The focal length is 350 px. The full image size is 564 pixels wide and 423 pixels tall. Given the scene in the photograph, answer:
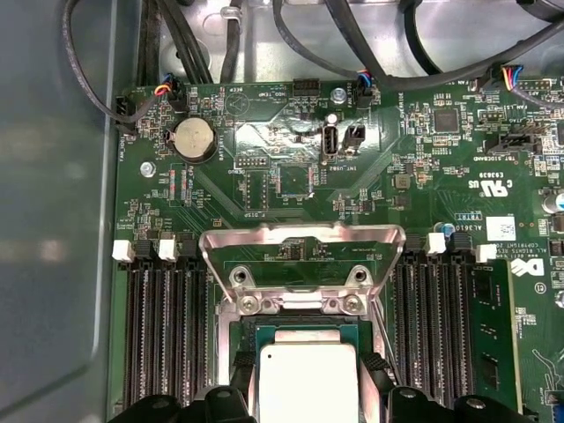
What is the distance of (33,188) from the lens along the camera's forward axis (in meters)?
0.122

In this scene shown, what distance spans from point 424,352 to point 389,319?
0.83 inches

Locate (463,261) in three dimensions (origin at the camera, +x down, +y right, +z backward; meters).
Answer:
(0.019, 0.079, -0.150)

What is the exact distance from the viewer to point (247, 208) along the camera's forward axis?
168 millimetres

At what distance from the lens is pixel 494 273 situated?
0.136m

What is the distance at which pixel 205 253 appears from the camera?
160 millimetres

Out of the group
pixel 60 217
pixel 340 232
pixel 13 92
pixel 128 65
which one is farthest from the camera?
pixel 128 65

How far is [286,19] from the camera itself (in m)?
0.193

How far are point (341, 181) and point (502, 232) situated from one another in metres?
0.079

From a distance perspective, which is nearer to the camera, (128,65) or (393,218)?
(393,218)

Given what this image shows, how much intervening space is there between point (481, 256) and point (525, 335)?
0.049 m

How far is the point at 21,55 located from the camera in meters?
0.117

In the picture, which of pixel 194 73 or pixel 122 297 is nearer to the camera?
pixel 122 297

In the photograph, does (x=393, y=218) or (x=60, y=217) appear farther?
(x=393, y=218)

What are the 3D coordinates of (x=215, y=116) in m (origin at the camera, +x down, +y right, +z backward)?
(-0.050, -0.032, -0.173)

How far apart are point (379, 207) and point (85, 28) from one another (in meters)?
0.155

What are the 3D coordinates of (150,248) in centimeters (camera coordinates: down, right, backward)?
(1.4, -5.6, -15.1)

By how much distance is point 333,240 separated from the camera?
6.42 inches

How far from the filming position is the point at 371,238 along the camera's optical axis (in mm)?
162

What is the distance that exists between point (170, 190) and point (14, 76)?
0.074 m

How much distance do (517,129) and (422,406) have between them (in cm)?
13.6

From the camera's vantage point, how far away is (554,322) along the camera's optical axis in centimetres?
15.6

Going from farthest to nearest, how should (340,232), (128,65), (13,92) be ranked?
1. (128,65)
2. (340,232)
3. (13,92)
